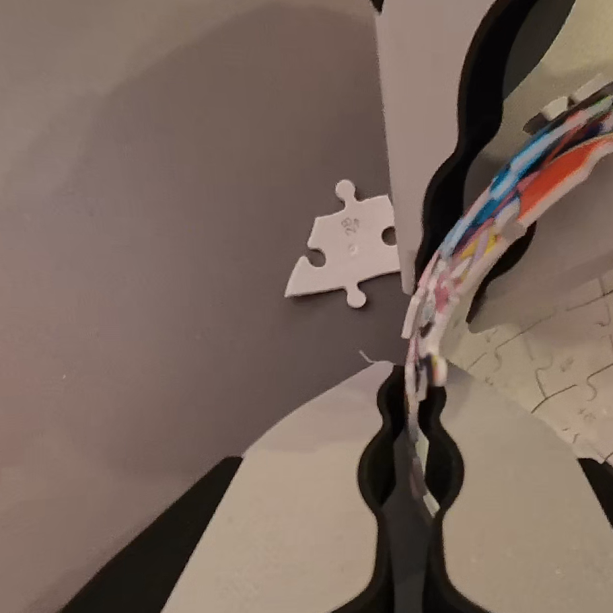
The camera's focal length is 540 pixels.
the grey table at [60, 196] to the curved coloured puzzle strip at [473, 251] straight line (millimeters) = 119
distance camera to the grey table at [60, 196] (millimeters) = 168
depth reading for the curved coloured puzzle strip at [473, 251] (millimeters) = 93
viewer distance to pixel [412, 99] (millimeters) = 108
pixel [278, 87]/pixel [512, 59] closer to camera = pixel [512, 59]
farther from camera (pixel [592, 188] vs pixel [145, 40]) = pixel [145, 40]
